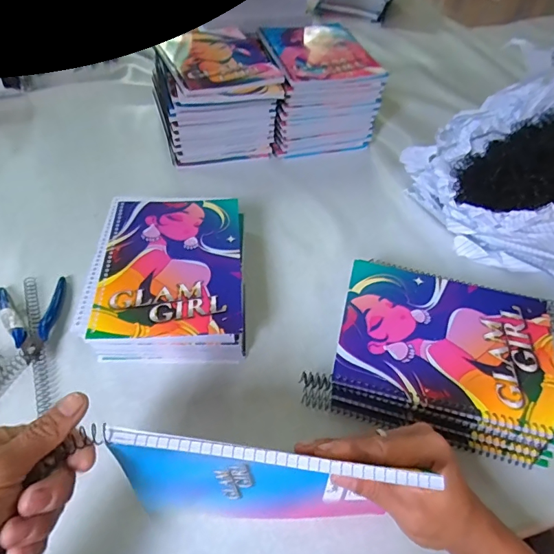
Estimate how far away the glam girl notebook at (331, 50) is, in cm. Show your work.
Edges: (260, 29), (387, 74)
True span ≈ 21.5 cm
Apparent span = sqrt((387 - 260)^2 + (74 - 29)^2) = 135 px
Focal length ≈ 430 px
Distance = focal length * true span / apparent span = 430 * 21.5 / 135 = 68.5 cm
